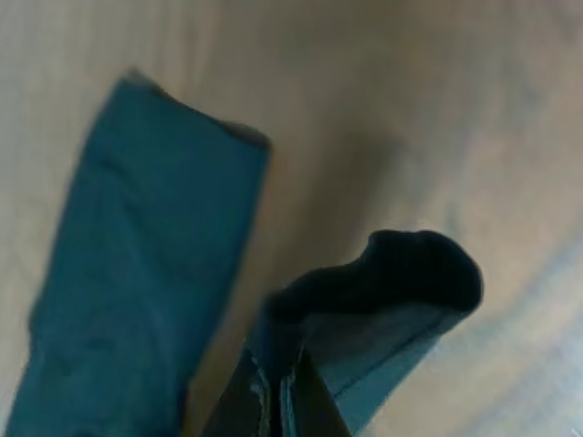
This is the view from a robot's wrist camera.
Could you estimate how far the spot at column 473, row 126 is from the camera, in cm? 25.0
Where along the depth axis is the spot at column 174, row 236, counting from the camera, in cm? 33.5
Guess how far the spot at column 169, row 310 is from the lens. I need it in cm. 34.1
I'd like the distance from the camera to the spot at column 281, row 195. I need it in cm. 29.9
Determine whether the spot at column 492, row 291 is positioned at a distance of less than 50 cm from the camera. Yes
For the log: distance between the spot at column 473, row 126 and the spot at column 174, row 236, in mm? 188
